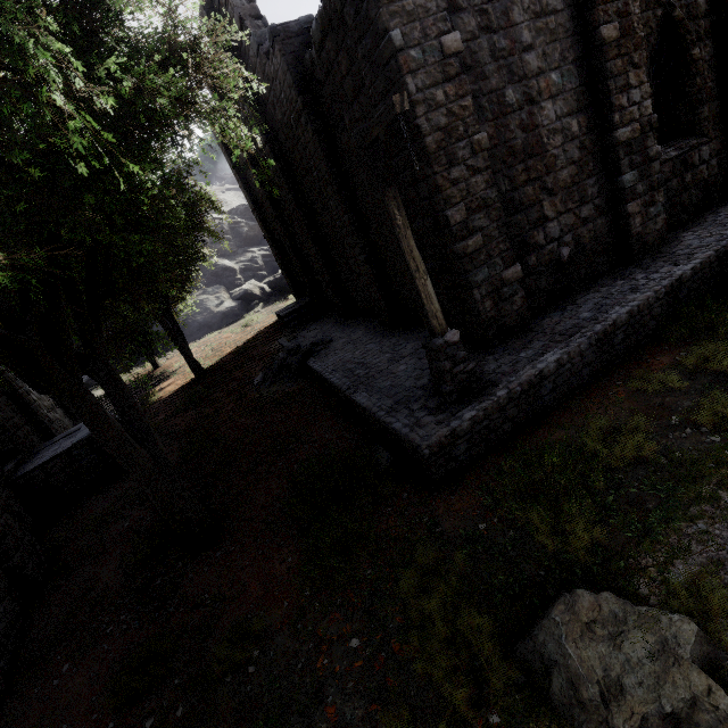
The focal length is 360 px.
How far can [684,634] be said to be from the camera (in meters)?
3.02

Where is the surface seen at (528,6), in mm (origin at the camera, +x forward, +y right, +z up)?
(7184, 3244, 7060)

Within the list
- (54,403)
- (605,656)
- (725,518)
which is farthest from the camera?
(54,403)

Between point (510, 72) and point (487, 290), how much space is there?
4326 millimetres

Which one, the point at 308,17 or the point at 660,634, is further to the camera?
the point at 308,17

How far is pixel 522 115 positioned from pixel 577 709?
9383mm

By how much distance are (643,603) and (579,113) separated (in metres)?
9.38

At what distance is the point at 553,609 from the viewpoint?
137 inches

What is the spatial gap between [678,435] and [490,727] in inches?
175

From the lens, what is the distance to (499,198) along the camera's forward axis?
25.5 feet

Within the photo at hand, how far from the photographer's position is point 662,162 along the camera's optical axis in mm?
9281

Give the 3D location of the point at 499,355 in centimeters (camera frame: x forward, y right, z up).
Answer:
(777, 290, 18)

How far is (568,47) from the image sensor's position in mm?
7691

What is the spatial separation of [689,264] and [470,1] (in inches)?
267

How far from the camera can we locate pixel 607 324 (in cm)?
687

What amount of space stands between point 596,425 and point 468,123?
232 inches

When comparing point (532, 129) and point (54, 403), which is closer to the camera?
point (532, 129)

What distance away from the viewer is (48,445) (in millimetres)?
12531

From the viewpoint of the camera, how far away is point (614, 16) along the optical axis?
7574 millimetres

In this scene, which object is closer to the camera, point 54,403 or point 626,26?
point 626,26

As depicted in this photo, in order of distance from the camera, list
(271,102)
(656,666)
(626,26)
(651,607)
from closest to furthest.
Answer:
(656,666) → (651,607) → (626,26) → (271,102)

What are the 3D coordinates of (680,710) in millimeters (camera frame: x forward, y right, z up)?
(2646, 2303, -2518)

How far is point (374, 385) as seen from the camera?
910cm
